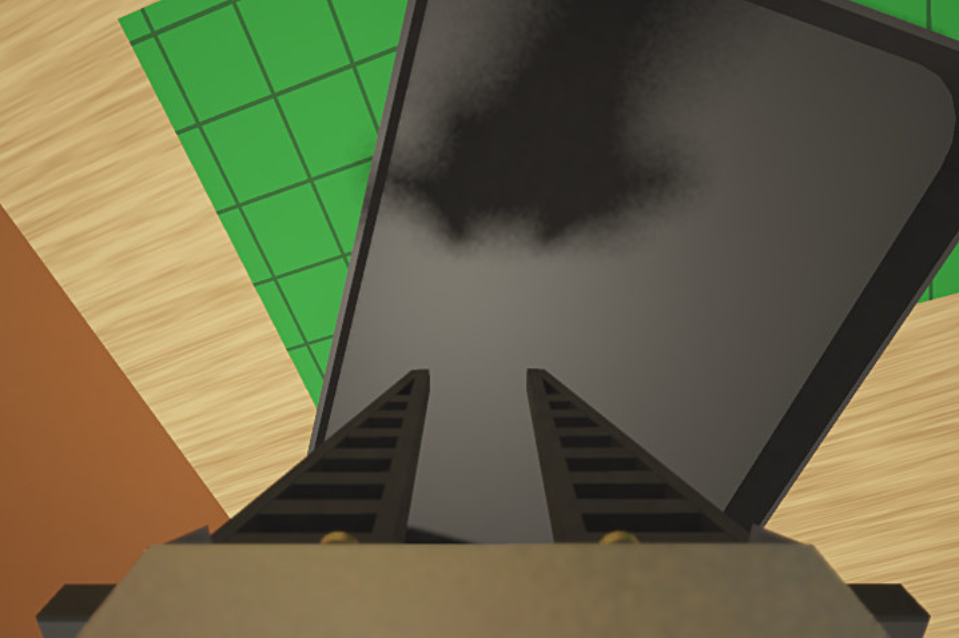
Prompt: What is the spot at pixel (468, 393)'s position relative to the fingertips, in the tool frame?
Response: 0 centimetres left, 5 centimetres down and 8 centimetres forward

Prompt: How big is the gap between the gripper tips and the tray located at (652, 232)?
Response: 11 centimetres

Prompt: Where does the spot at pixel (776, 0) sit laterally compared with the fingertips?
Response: 10 centimetres right

